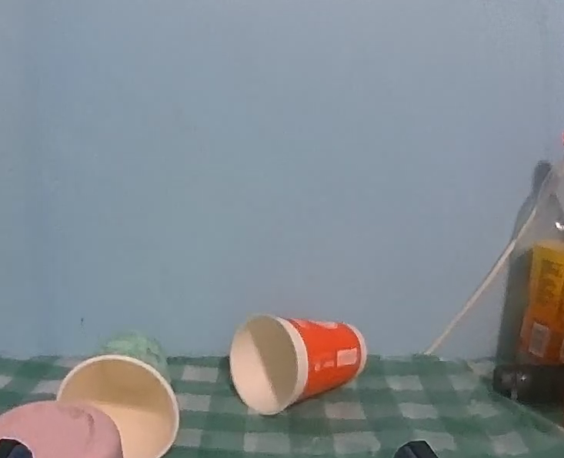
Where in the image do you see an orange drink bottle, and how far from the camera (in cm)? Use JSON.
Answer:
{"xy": [562, 274], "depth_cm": 41.7}

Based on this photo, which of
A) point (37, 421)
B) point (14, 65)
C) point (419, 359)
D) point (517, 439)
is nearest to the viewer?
point (37, 421)

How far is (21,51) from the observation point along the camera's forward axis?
415 millimetres

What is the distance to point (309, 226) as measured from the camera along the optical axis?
1.544 ft

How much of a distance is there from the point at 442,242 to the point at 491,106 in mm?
160

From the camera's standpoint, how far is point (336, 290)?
0.48 meters

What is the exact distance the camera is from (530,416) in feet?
1.19

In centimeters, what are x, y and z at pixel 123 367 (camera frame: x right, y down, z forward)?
(-10.5, 9.1, 29.4)

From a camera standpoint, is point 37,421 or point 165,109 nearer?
point 37,421

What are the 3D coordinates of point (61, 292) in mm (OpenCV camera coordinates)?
(-228, 60, 453)

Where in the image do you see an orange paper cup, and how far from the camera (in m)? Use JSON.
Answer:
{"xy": [296, 362], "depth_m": 0.353}

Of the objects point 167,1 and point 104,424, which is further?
point 167,1

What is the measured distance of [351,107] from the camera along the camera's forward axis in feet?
1.50

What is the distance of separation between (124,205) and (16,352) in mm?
210

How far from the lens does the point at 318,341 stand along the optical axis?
0.39 meters

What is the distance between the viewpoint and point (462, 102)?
1.532 ft

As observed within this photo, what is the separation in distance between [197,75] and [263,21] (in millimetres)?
85

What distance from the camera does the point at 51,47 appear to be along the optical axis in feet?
1.37

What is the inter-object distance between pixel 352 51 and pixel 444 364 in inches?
13.35
